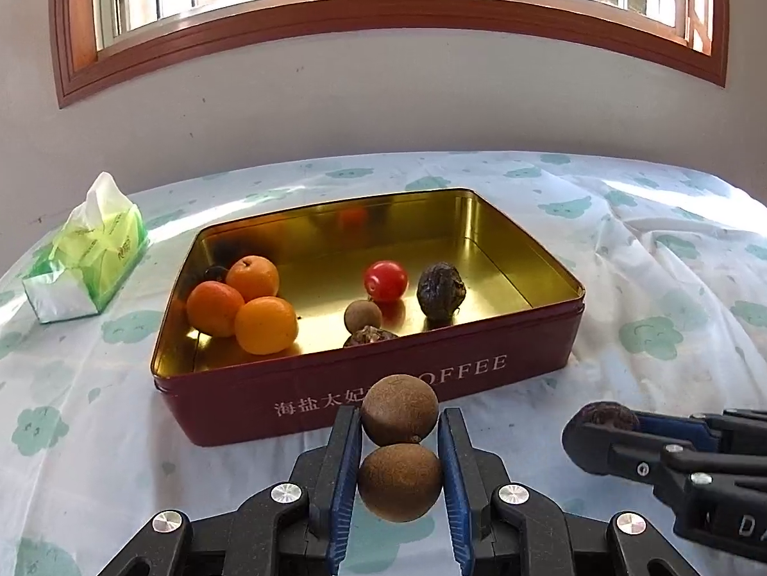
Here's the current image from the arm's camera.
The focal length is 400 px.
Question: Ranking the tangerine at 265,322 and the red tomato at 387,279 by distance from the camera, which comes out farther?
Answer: the red tomato

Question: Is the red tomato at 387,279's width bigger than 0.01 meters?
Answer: yes

